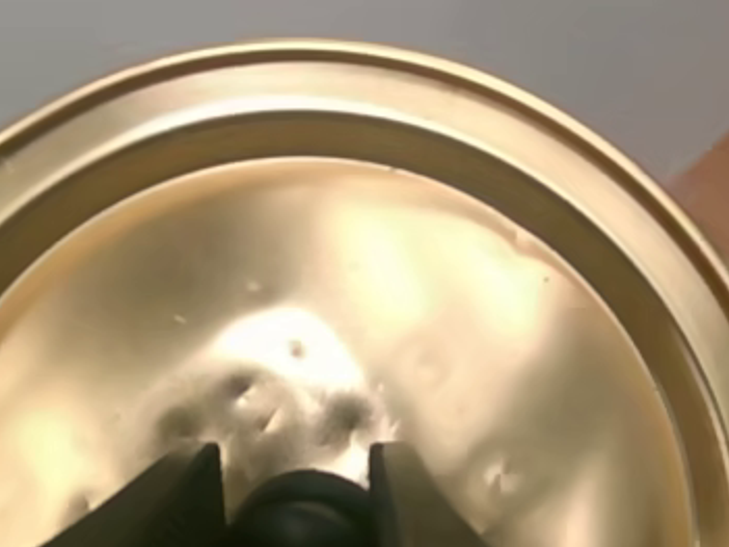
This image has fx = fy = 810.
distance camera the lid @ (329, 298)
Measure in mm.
144 mm
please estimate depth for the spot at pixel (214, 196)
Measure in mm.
147 mm
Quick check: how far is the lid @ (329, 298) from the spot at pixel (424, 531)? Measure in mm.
63 mm
